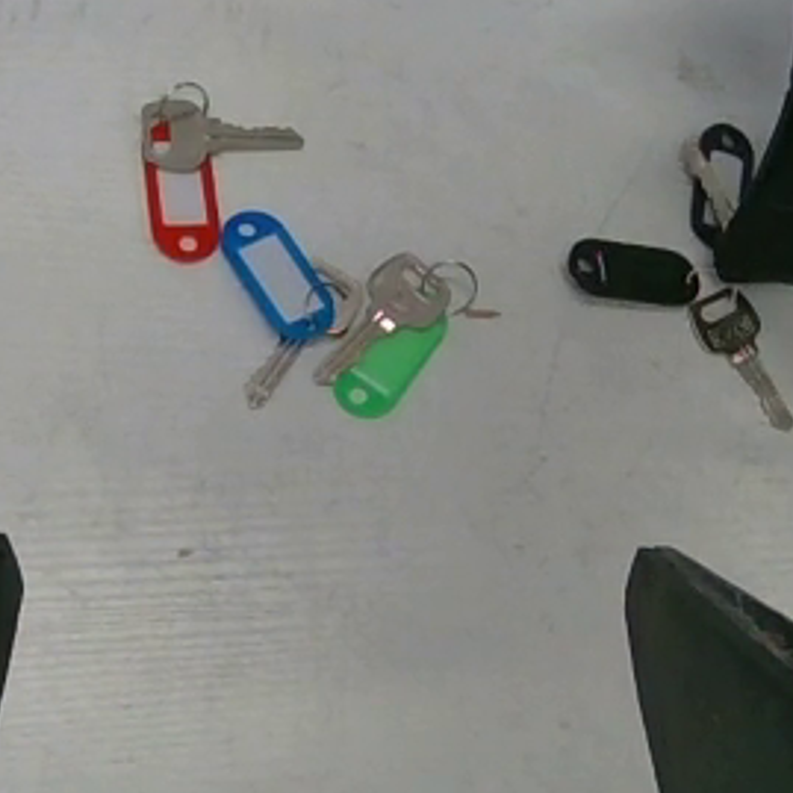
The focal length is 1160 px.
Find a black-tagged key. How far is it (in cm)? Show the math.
Position in the image: (611, 272)
Edge pixels: (566, 264), (698, 284)
Size in the image = √((698 - 566)² + (284 - 264)²) = 134 px
Real size ≈ 4.7 cm
Depth = focal length · real size / size in the image = 1160 · 4.7 / 134 = 40.7 cm
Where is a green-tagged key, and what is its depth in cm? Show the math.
Position in the image: (375, 384)
Edge pixels: (349, 409), (443, 316)
Size in the image = √((443 - 349)² + (409 - 316)²) = 132 px
Real size ≈ 4.4 cm
Depth = focal length · real size / size in the image = 1160 · 4.4 / 132 = 38.7 cm
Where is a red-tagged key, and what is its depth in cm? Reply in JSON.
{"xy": [187, 216], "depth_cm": 36.9}
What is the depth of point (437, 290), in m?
0.38
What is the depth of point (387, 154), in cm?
38.9
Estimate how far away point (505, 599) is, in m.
0.36
